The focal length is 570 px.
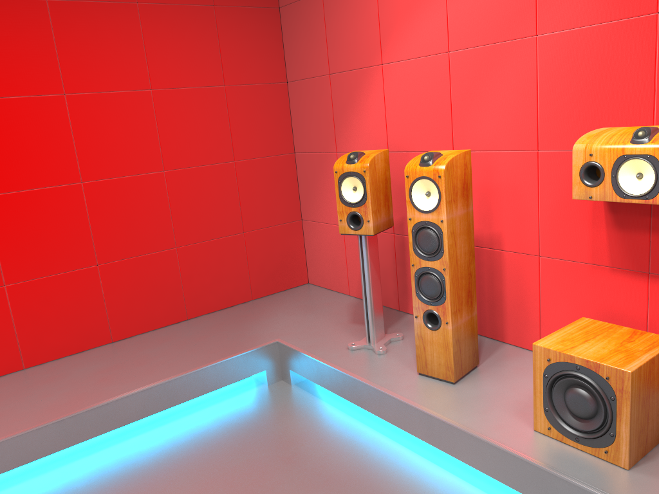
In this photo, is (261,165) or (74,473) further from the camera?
(261,165)

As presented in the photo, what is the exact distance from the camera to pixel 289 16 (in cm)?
388

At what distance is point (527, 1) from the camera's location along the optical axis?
2496mm

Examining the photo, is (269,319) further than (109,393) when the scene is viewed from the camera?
Yes

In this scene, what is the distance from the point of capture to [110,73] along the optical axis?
334 cm

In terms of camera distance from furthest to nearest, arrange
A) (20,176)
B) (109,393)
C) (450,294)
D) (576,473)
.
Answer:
1. (20,176)
2. (109,393)
3. (450,294)
4. (576,473)

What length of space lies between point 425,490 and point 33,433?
5.73ft

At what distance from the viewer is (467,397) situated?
248cm

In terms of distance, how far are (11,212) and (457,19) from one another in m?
2.56

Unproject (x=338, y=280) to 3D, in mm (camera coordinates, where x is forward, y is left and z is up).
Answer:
(4075, -67, -237)

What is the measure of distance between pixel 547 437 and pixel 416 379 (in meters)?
0.69

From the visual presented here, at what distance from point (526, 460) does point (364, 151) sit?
5.44ft

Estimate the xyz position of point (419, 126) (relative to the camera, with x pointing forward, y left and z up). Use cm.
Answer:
(315, -50, 67)

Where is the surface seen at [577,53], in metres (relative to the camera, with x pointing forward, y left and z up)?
(2.37, -1.03, 0.81)

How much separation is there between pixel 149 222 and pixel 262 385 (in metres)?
1.24

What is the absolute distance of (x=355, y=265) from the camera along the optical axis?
12.7ft

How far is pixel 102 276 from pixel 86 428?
1032mm

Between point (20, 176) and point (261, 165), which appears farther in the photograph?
point (261, 165)

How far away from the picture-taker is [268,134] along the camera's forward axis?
4029mm

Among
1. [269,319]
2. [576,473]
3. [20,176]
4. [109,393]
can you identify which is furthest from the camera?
[269,319]

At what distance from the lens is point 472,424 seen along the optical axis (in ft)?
7.46

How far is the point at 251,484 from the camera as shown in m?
2.44

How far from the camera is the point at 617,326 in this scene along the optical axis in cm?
218
